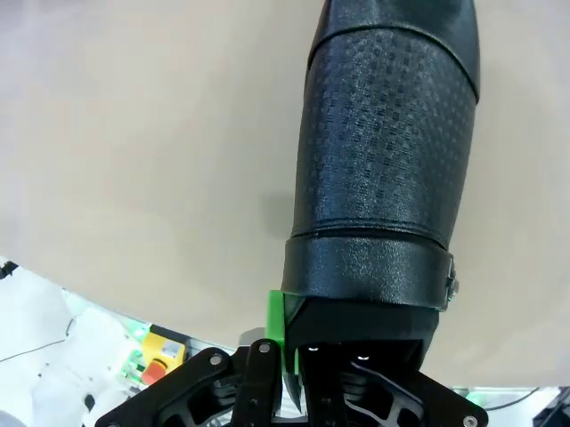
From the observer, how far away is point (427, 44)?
9.8 centimetres

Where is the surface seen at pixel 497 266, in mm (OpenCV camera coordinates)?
(150, 33, 193)

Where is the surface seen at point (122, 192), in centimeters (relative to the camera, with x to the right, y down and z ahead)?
(-12.7, -2.1, 23.1)

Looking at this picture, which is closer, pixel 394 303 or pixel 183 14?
pixel 394 303

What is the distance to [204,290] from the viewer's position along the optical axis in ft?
0.860

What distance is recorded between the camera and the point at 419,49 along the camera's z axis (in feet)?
0.321

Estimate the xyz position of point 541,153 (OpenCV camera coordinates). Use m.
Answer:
(0.156, -0.040, 0.150)

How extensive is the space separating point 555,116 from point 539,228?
3.01 inches

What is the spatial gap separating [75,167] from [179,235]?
0.364 ft

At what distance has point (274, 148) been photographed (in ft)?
0.620

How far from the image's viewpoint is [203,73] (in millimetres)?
174

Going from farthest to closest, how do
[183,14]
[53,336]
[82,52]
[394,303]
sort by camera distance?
[53,336], [82,52], [183,14], [394,303]

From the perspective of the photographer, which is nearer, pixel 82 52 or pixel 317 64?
pixel 317 64

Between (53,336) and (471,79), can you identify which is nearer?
(471,79)

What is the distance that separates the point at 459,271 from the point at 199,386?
18.7 centimetres

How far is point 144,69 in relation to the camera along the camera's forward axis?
17.9cm

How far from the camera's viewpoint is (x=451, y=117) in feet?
0.354

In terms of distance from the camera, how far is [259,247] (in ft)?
0.746

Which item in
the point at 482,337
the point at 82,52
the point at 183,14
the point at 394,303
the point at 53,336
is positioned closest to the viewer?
the point at 394,303

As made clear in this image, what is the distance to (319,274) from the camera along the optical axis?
3.81 inches

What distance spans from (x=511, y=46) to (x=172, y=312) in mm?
337

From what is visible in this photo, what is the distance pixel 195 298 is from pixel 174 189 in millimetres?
104

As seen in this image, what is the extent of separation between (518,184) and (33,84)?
1.226 feet
